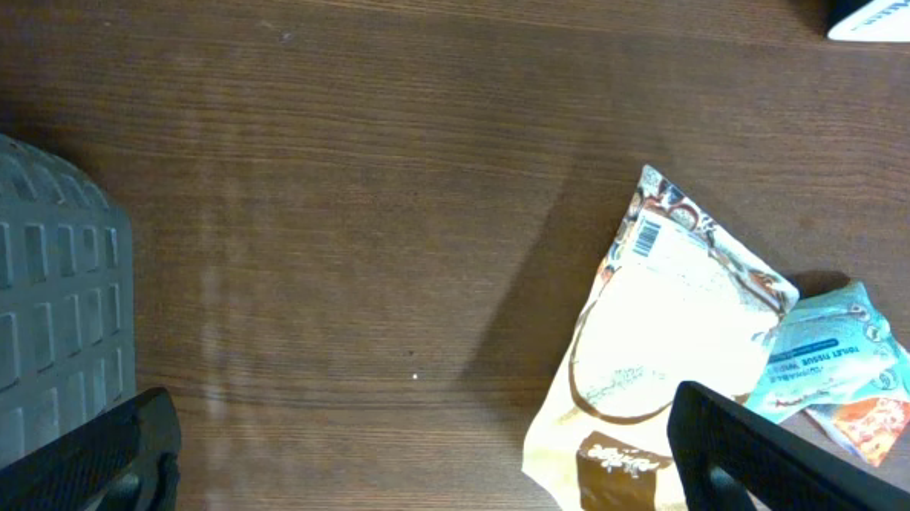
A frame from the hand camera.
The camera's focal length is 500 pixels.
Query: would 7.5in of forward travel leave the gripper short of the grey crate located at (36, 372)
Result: no
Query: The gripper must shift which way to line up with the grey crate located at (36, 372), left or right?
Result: It's left for the grey crate located at (36, 372).
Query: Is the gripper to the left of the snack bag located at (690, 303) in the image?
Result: yes
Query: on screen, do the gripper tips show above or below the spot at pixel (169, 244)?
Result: The gripper tips appear below the spot at pixel (169, 244) in the picture.
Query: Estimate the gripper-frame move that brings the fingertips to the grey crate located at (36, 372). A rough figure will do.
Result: It's 17cm left, 7cm down and 9cm forward.
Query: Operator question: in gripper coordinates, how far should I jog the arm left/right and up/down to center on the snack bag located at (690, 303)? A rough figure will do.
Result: The gripper should go 17cm right and 11cm down.
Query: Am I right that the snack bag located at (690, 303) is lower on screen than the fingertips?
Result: No.
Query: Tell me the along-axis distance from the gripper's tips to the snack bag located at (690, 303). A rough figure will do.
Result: 19cm from the fingertips.
